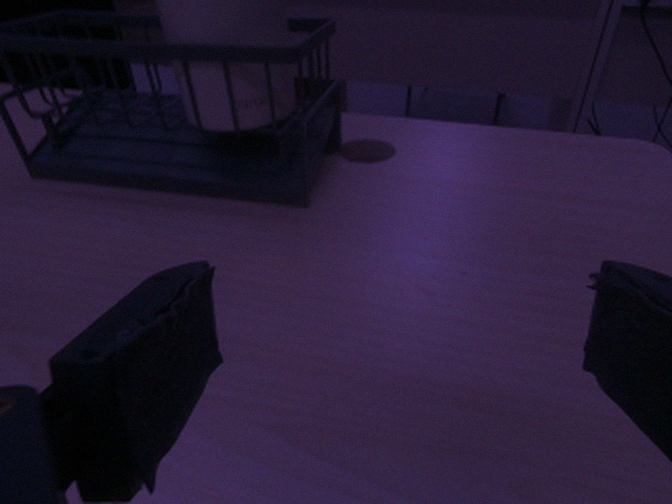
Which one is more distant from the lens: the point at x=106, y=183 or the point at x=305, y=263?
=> point at x=106, y=183
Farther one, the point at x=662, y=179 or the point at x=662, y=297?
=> point at x=662, y=179
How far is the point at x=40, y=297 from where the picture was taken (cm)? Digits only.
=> 25.3
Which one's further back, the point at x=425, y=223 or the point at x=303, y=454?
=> point at x=425, y=223
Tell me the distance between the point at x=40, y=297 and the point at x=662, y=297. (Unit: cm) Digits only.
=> 28.0
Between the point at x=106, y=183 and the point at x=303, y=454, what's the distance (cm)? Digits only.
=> 27.3
